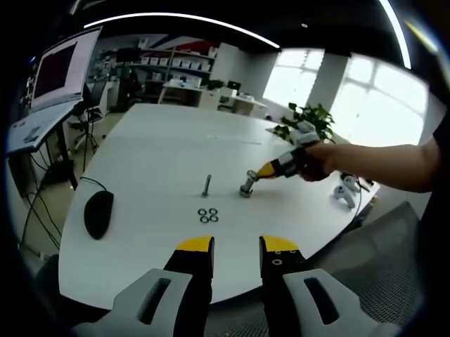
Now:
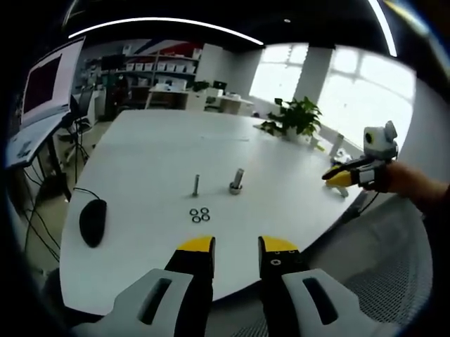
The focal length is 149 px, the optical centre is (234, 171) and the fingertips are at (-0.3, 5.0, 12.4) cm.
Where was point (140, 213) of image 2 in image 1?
[147, 209]
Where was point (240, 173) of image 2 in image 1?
[250, 176]
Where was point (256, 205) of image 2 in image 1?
[265, 210]
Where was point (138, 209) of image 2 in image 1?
[146, 204]
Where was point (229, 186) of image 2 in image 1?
[240, 189]
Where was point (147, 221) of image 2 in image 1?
[154, 217]
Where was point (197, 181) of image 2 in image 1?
[208, 181]
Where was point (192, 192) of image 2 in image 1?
[202, 192]
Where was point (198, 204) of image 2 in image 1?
[207, 204]
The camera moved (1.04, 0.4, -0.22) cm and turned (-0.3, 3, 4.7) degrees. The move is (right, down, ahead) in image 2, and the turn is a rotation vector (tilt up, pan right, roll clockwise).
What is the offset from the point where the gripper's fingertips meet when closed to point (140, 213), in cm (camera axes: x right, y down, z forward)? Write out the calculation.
In image 1: (147, 209)
Lens distortion: too large to triangulate
Depth by eye ≈ 25.8 cm
Right of the camera ≈ -19.7 cm
Down from the camera ≈ 9.0 cm
Offset = (right, down, depth) - fingertips = (-19.7, 9.0, 25.8) - (-0.3, 5.0, 12.4) = (-19.4, 4.0, 13.4) cm
Would closing now pinch that exact spot? no
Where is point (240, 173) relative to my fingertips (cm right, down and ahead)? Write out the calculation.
In image 1: (250, 176)
Lens distortion: small
With the camera's turn undone = (250, 176) rotated by (0.3, -3, -4.7) degrees = (242, 174)
Parallax in x = 242 - 240 = 2 px, too small to triangulate
Depth by eye ≈ 36.8 cm
Right of the camera = (x - centre x) * depth / focal length = (240 - 234) * 36.8 / 149 = 1.5 cm
Down from the camera = (y - centre y) * depth / focal length = (173 - 171) * 36.8 / 149 = 0.5 cm
Offset = (right, down, depth) - fingertips = (1.5, 0.5, 36.8) - (-0.3, 5.0, 12.4) = (1.8, -4.5, 24.4) cm
Would closing now pinch that exact spot? no
